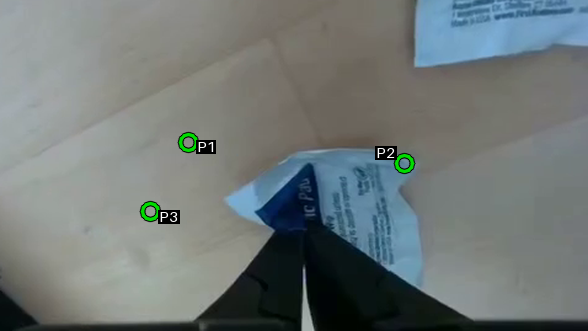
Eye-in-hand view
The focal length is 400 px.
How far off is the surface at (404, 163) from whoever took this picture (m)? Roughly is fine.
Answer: 0.08
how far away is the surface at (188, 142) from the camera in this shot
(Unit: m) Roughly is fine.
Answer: 0.08
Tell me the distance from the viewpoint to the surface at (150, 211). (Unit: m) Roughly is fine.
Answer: 0.09
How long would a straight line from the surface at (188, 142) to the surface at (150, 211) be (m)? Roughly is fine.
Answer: 0.02
